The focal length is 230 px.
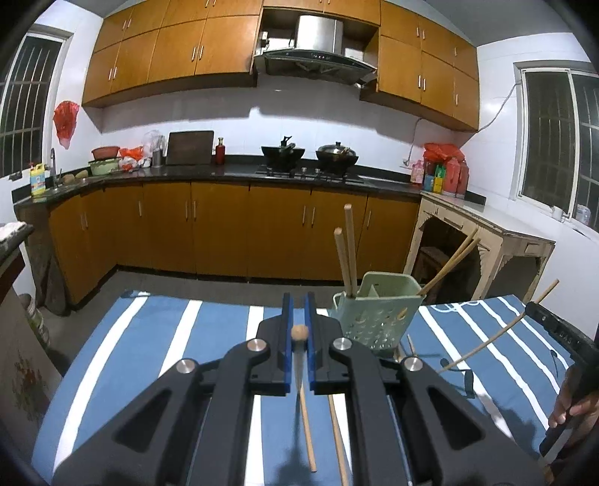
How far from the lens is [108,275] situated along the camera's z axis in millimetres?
1359

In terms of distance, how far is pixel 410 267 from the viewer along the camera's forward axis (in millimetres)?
1574

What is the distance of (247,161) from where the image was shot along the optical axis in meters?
1.799

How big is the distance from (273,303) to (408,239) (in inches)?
42.83

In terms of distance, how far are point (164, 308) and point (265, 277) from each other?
1.248 metres

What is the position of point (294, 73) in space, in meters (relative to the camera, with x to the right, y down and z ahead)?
(-0.037, -1.371, 1.480)

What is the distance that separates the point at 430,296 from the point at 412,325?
1.060m

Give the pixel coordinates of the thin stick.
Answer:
(487, 342)

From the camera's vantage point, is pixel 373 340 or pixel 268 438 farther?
pixel 373 340

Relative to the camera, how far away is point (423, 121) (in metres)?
1.767

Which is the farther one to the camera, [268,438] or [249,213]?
[249,213]

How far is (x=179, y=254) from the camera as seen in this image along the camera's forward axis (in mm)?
1489

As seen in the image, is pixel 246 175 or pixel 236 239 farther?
pixel 236 239

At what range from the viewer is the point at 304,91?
1618 mm

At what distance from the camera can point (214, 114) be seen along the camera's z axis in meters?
1.620

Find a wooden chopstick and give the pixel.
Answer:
(300, 332)

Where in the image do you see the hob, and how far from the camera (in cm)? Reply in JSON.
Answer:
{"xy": [307, 174], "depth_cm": 150.1}

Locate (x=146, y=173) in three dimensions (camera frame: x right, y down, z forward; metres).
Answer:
(-1.101, -0.512, 1.343)

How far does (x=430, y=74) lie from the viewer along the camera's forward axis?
1259 mm

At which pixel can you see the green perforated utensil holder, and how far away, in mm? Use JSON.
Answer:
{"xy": [376, 314], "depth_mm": 304}

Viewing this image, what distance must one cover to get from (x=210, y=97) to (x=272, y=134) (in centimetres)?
64.7
